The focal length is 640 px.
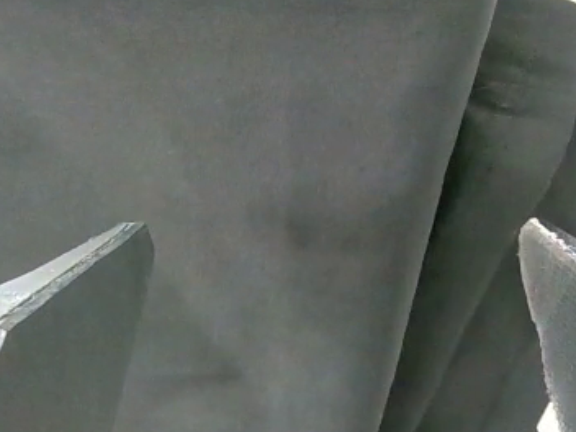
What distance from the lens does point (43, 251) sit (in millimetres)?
222

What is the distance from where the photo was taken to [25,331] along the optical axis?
0.096 m

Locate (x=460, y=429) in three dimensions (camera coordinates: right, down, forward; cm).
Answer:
(6.2, 7.7, 23.4)

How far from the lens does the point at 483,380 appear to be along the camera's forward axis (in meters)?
0.227

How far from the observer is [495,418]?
231mm

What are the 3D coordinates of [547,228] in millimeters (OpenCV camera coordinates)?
(56, 3, 135)

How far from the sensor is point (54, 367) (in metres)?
0.106

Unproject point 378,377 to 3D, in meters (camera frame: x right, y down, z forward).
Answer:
(0.030, 0.053, 0.217)

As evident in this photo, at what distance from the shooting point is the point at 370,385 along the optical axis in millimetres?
217

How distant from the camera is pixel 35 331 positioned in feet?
0.326

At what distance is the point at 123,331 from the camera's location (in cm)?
13.9

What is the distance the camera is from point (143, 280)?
0.151m
